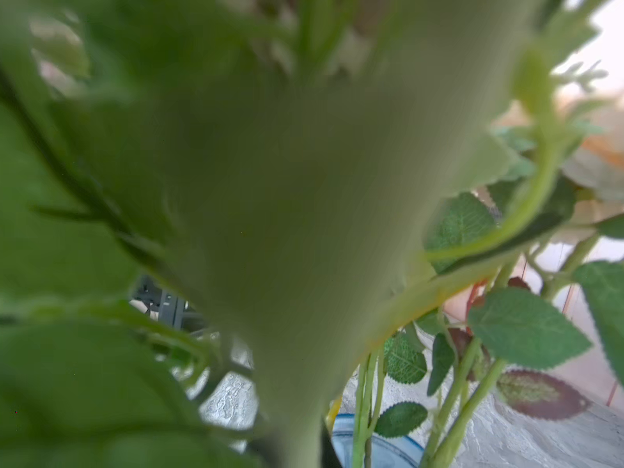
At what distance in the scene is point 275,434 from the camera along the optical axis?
6.0cm

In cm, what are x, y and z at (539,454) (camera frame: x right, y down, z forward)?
(28.9, 26.5, 37.6)

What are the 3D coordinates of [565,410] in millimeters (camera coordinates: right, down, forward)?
(104, 68, 122)

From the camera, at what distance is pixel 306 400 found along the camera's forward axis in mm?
68

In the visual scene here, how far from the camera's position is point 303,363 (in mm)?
67

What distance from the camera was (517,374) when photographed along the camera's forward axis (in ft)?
0.432

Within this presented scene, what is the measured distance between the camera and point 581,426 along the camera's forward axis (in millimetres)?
415

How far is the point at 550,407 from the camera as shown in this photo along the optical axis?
124 millimetres

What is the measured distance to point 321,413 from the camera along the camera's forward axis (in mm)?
70

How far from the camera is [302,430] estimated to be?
2.62 inches

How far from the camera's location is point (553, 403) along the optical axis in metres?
0.124
